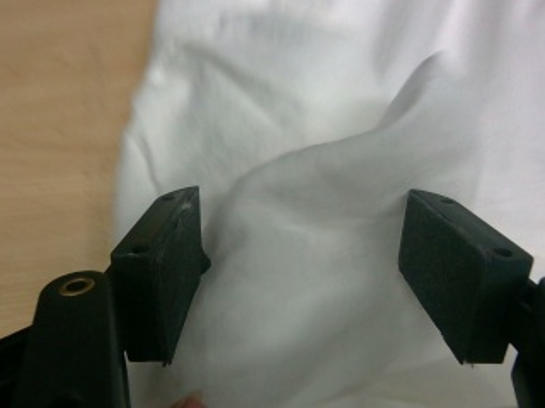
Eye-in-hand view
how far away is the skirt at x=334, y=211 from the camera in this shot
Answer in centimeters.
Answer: 15.1 cm.
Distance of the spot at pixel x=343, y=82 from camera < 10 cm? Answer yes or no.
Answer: no
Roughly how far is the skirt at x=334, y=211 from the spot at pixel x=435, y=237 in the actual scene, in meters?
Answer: The distance is about 0.062 m.
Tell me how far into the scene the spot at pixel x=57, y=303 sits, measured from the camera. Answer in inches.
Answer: It's roughly 2.5 in from the lens.
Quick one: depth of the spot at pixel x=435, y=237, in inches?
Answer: It's roughly 3.6 in from the lens.
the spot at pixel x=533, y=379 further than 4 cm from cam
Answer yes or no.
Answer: yes
